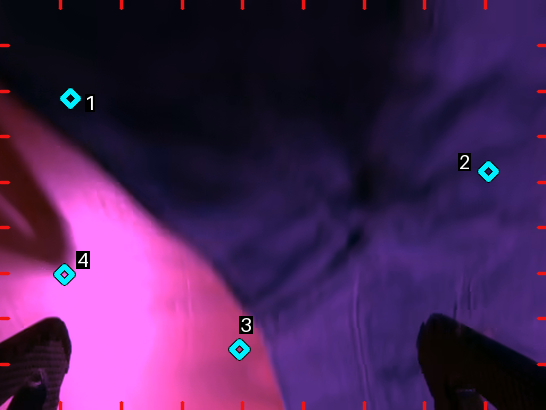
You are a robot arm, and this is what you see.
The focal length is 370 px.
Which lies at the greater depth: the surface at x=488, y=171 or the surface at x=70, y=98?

Looks like the surface at x=488, y=171.

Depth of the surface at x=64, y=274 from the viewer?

It's about 4.2 inches away.

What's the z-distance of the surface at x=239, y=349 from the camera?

Close to 5.8 inches.

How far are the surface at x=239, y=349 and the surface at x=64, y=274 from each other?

My estimate is 2.9 inches.

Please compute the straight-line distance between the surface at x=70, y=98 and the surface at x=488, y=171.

Roughly 6.4 inches.

